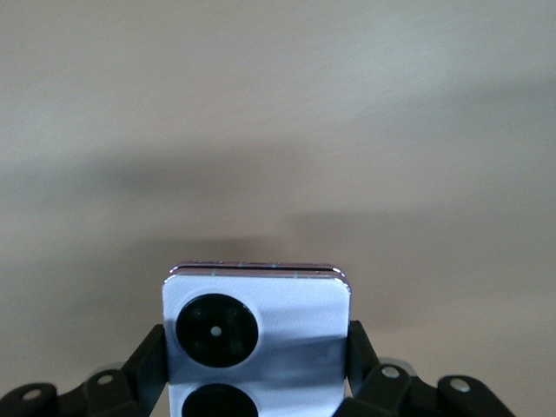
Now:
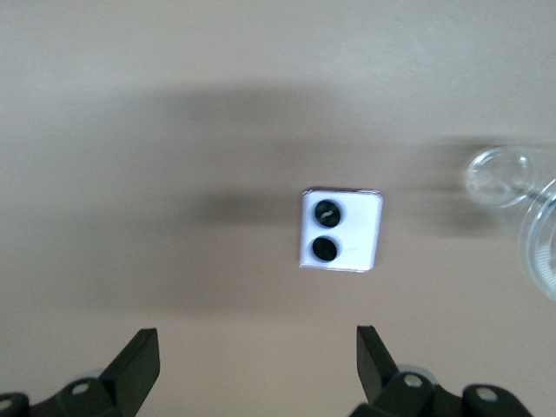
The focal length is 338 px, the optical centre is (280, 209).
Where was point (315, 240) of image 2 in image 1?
out of view
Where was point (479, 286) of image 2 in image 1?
out of view
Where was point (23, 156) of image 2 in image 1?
[91, 116]
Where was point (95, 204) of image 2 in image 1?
[230, 184]
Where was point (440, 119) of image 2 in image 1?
out of view
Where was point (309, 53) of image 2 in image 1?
out of view
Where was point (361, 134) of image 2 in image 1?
out of view
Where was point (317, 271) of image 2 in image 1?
out of view
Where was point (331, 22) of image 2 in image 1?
out of view
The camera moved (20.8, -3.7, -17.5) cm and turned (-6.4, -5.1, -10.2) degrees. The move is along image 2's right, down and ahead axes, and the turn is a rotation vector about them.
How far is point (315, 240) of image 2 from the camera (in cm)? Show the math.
Same point in image 1: out of view, so can't triangulate
Estimated depth ~ 36.2 cm
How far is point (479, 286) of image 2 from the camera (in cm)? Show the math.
Same point in image 1: out of view, so can't triangulate
Estimated depth ~ 36.8 cm
